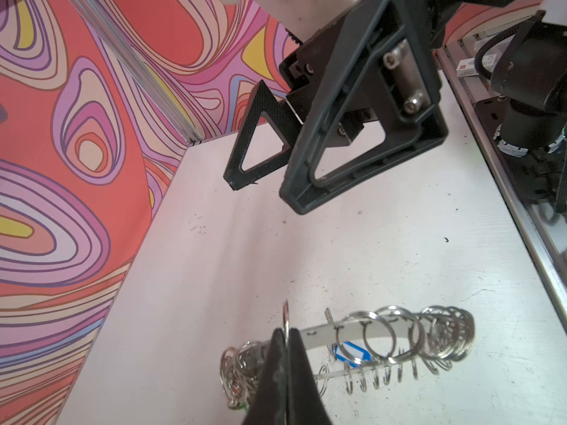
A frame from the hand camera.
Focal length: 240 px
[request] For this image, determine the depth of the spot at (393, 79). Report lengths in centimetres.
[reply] 10.5
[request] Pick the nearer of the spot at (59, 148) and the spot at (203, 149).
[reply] spot at (59, 148)
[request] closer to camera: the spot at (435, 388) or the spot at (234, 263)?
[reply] spot at (435, 388)
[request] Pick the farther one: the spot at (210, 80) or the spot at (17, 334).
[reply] spot at (210, 80)
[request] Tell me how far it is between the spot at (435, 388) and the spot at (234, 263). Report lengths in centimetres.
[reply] 32.5
